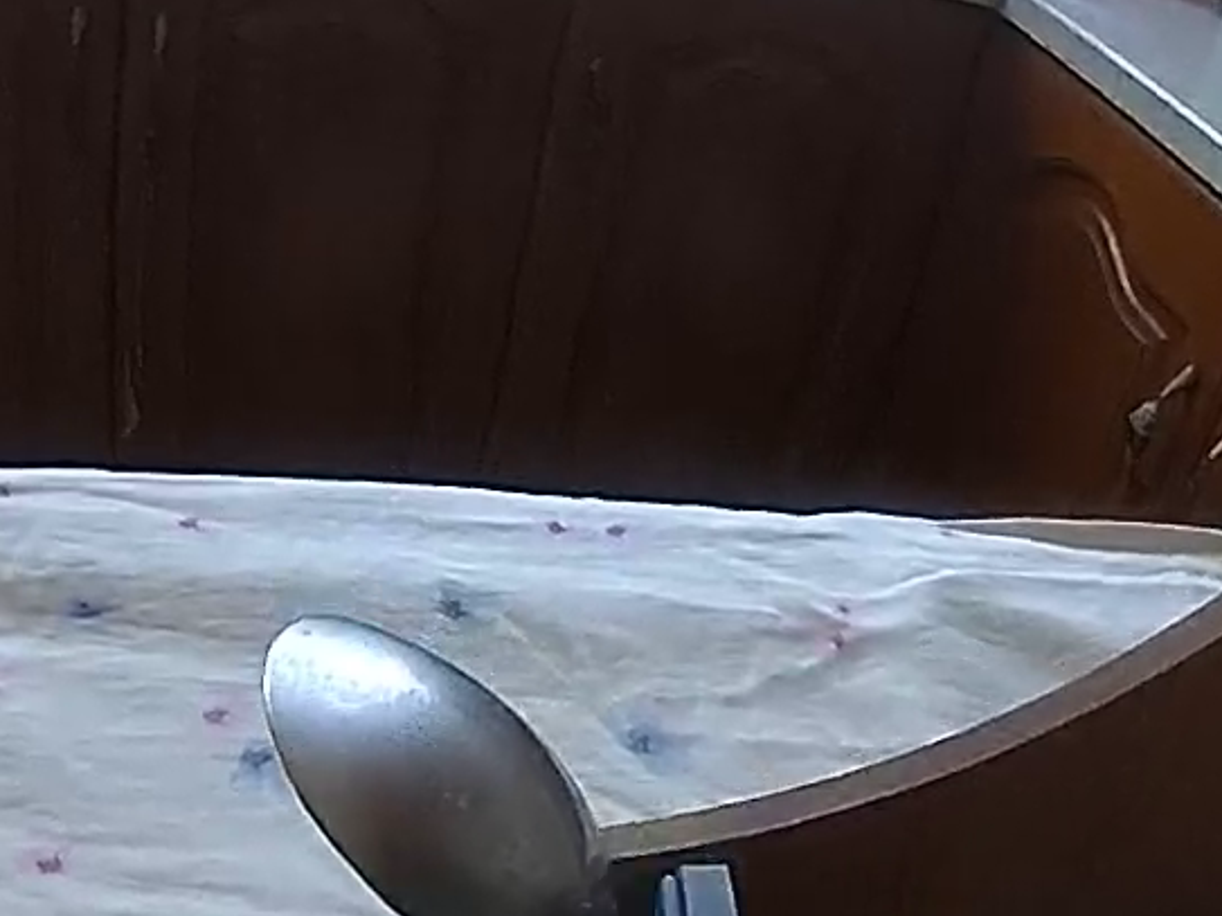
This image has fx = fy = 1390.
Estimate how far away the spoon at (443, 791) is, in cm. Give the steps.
Physical size ≈ 1.7 cm
Opposite edges: (360, 875), (519, 715)
Apparent size = √((519 − 360)² + (875 − 715)²) = 226 px
Depth = focal length × physical size / apparent size = 1390 × 1.7 / 226 = 10.5 cm
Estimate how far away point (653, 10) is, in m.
1.022
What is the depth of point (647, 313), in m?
1.189
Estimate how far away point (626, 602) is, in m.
0.356
